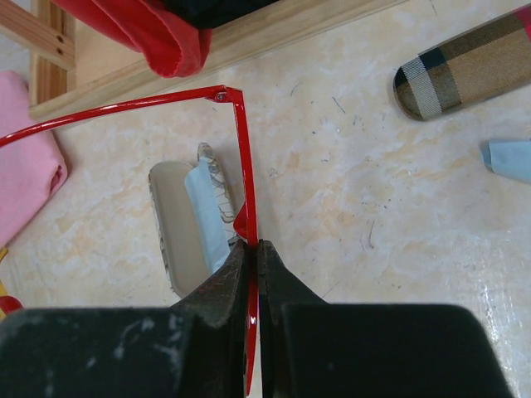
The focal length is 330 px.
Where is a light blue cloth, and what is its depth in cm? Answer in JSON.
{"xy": [508, 157], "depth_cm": 26.9}
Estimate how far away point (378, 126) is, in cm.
32.9
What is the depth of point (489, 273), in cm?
27.7
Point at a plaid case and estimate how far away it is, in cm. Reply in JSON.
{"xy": [484, 62], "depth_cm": 26.9}
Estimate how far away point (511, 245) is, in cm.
27.4
